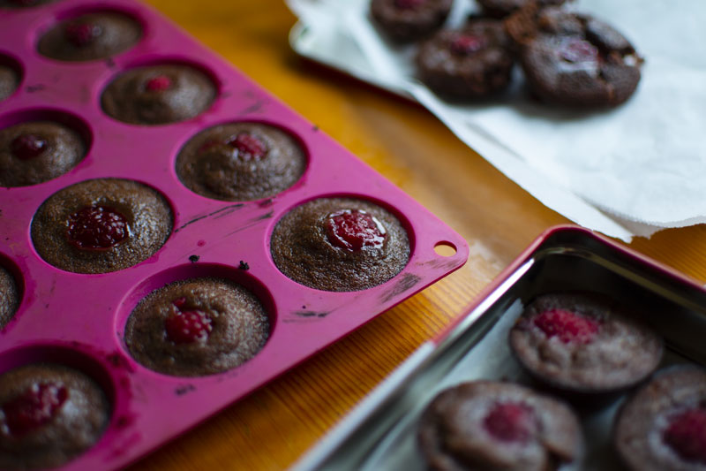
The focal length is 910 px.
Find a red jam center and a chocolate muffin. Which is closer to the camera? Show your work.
Red jam center: pixel (567, 326), depth ≈ 28.2 cm
Chocolate muffin: pixel (499, 429), depth ≈ 25.5 cm
Comparison: 25.5 < 28.2
Answer: chocolate muffin
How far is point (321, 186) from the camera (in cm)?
35.5
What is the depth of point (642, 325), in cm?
28.5
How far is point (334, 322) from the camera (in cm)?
30.4
